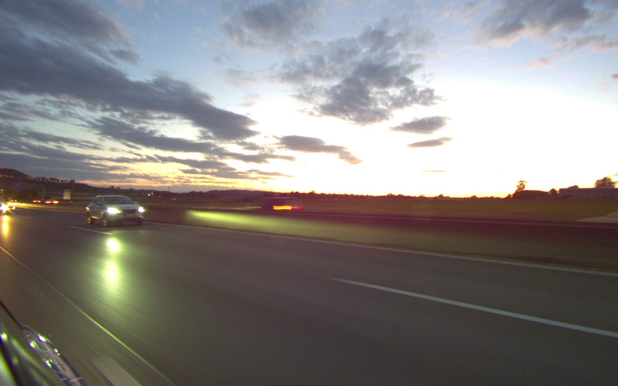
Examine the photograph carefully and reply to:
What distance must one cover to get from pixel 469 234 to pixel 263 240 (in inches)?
248

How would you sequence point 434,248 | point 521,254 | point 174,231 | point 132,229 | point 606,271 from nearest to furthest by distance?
point 606,271 → point 521,254 → point 434,248 → point 174,231 → point 132,229

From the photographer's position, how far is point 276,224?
506 inches

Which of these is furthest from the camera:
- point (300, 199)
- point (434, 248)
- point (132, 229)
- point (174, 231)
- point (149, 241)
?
point (300, 199)

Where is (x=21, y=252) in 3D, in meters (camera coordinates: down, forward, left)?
(1.67, 9.03, 7.96)

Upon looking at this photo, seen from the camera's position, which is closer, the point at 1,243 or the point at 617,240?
the point at 617,240

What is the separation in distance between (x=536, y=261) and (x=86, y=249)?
1179cm

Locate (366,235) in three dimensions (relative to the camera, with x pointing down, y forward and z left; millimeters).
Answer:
(1331, 10119, -1947)

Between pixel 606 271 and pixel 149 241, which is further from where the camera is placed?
pixel 149 241

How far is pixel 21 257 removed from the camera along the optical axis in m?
8.26

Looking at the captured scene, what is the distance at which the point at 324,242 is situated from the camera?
34.1ft

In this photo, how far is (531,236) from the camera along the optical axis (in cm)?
735

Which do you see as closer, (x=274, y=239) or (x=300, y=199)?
(x=274, y=239)

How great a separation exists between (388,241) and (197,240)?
20.8 feet

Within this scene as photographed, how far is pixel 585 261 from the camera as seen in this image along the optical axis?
6.59 meters

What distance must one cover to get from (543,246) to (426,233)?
264cm

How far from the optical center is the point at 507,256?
7485 millimetres

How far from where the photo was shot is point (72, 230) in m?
15.8

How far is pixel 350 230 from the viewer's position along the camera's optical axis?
1051cm

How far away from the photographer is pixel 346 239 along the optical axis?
10.4 metres

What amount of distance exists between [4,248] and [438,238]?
13009 millimetres

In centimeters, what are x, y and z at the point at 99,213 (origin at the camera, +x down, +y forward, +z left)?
(117, 1828, 1164)

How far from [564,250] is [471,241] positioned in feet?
6.04
